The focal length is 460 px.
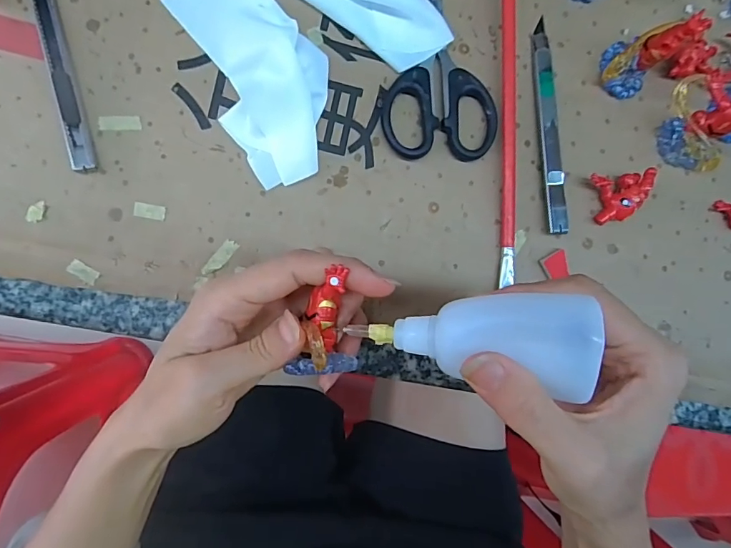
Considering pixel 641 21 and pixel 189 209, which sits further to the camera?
pixel 641 21

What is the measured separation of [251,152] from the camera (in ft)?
0.837

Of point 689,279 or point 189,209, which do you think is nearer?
point 189,209

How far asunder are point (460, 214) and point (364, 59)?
10.8 cm

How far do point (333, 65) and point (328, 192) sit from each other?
75mm

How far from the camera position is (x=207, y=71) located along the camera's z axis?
25.6cm

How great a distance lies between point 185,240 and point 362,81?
0.447 feet

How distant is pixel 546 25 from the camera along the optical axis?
0.289 m

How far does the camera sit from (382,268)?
26.7 centimetres

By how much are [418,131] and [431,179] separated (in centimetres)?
3.0

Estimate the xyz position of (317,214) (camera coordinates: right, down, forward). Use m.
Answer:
(-0.027, -0.034, 0.262)

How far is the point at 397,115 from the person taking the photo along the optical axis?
0.899 ft

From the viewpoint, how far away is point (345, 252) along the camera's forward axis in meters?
0.264

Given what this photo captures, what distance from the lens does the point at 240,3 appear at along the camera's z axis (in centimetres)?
24.6

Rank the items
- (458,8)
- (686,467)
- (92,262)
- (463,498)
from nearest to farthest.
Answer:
(92,262), (458,8), (463,498), (686,467)

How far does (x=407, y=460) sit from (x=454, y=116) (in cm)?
28.5

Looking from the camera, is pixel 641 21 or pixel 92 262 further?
pixel 641 21

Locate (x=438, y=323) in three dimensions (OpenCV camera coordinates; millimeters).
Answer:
(29, 20, 185)

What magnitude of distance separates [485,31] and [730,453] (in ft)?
2.023

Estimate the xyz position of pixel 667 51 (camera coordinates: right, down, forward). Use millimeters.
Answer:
(171, -126, 261)

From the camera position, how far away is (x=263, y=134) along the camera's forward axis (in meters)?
0.253

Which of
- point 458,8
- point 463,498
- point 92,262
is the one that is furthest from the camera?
point 463,498

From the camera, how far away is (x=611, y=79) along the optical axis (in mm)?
285
